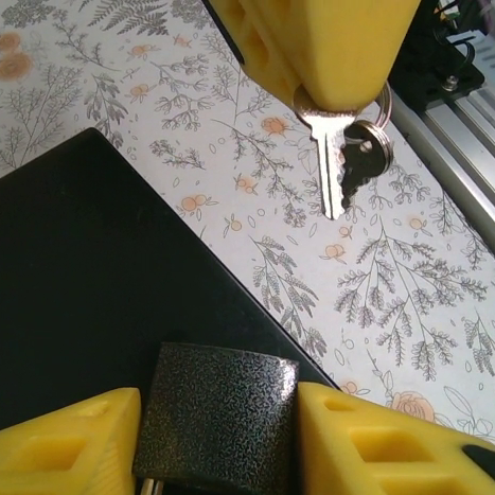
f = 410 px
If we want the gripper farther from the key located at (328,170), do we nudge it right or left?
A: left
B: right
A

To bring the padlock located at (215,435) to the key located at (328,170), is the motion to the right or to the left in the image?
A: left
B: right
B

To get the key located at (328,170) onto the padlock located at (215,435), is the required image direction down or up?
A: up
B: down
B

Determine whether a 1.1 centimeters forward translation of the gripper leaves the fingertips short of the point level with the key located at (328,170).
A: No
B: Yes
B

